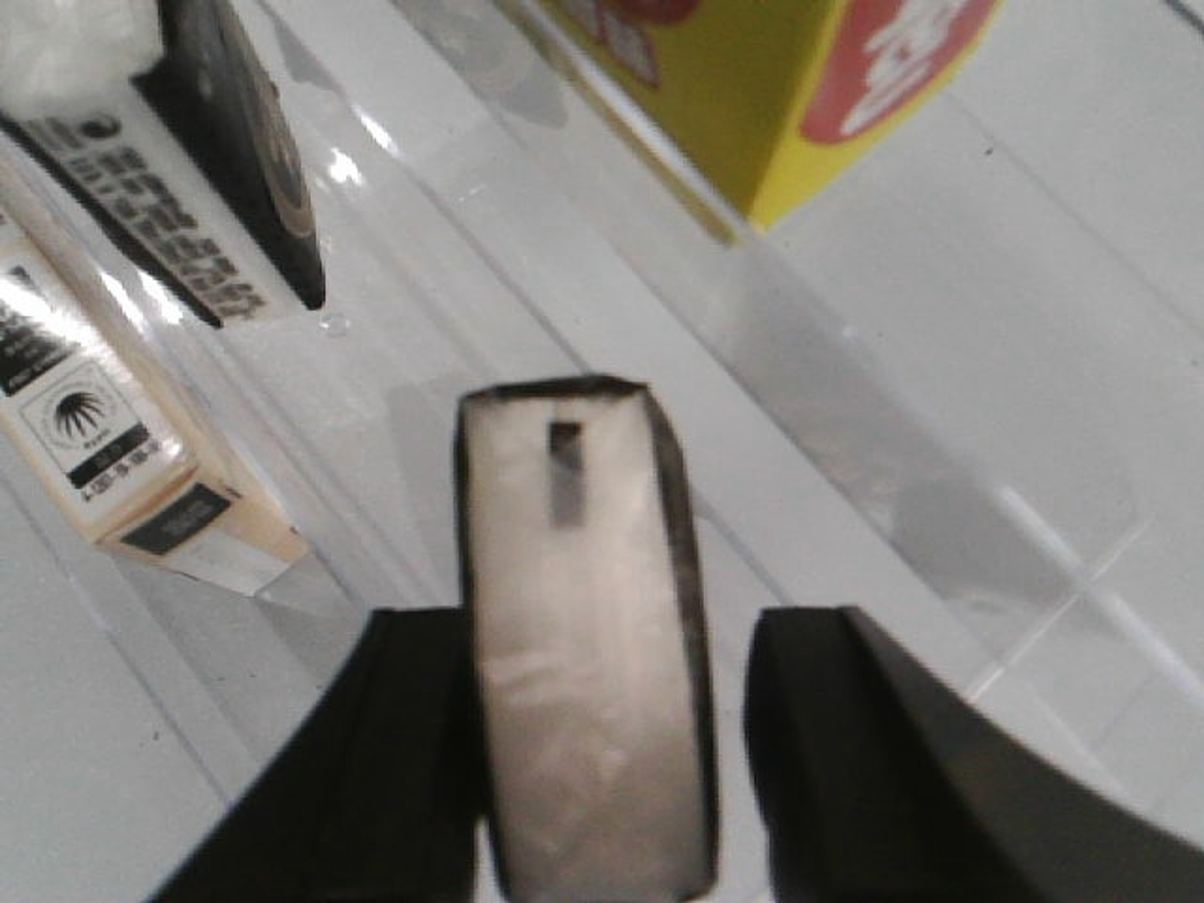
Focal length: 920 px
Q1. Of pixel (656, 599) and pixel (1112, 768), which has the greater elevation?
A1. pixel (656, 599)

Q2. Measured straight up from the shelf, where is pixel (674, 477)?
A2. approximately 149 mm

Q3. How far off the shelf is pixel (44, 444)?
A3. approximately 85 mm

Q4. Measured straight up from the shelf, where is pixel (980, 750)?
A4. approximately 165 mm

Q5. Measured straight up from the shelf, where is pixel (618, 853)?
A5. approximately 149 mm

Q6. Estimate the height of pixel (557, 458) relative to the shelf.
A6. approximately 151 mm

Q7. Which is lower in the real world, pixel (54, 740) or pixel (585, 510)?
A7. pixel (54, 740)

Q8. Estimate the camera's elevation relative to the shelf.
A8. approximately 249 mm

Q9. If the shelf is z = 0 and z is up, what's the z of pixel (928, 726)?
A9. approximately 163 mm

